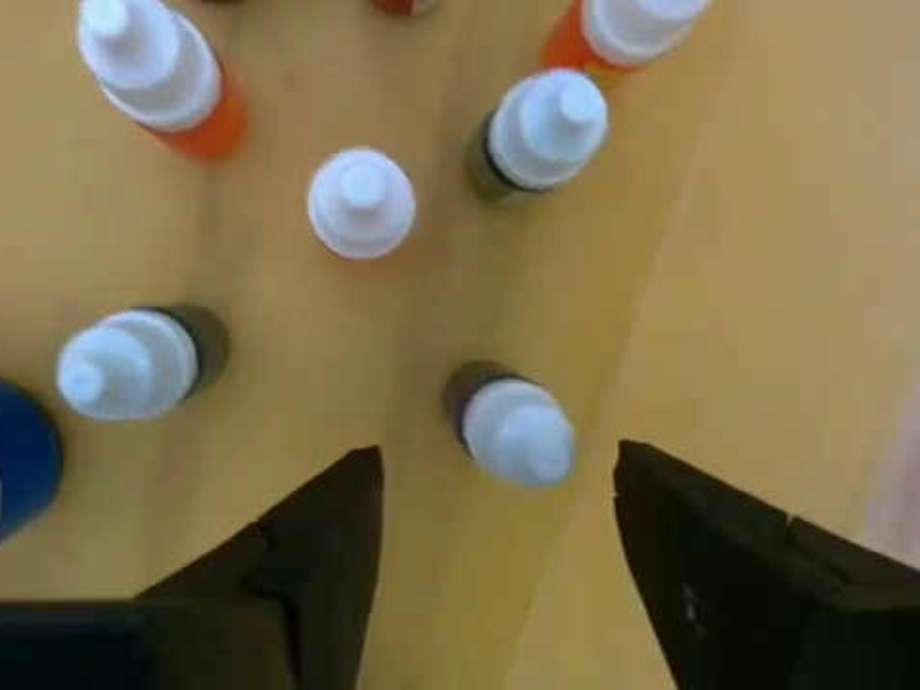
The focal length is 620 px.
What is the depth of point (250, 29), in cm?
13.1
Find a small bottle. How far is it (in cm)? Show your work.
Position in the image: (152, 60)
Edge pixels: (123, 110), (198, 34)
Size in pixels = sqrt((198 - 123)**2 + (110 - 34)**2) = 107 px
Real size ~ 1.6 cm
Distance from the camera = focal length * real size / size in pixels = 620 * 1.6 / 107 = 9.3 cm
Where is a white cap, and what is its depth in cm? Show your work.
Position in the image: (361, 192)
Edge pixels: (322, 166), (398, 242)
Size in pixels = sqrt((398 - 322)**2 + (242 - 166)**2) = 107 px
Real size ~ 1.6 cm
Distance from the camera = focal length * real size / size in pixels = 620 * 1.6 / 107 = 9.3 cm
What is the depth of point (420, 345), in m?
0.139
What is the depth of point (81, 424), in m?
0.132
